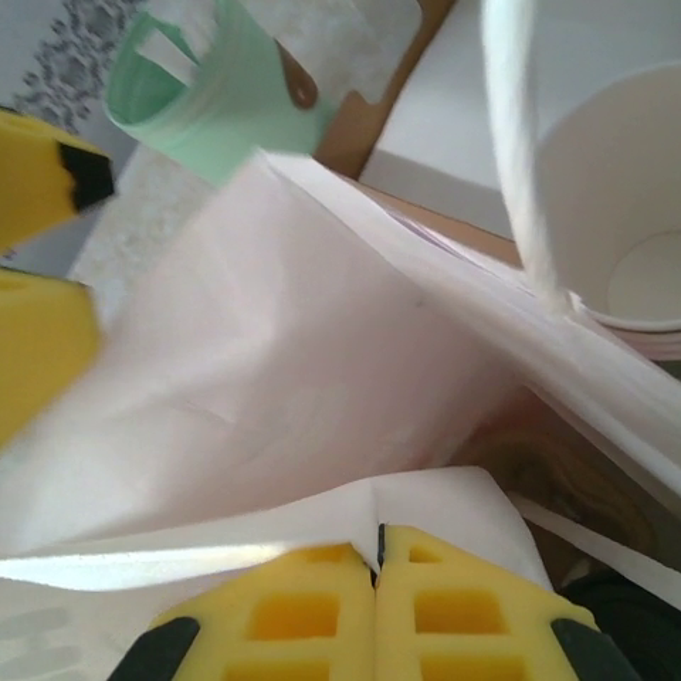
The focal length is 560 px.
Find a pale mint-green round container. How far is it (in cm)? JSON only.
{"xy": [209, 124], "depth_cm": 33.1}
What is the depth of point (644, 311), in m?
0.258
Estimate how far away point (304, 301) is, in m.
0.130
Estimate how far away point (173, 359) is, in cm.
12.0
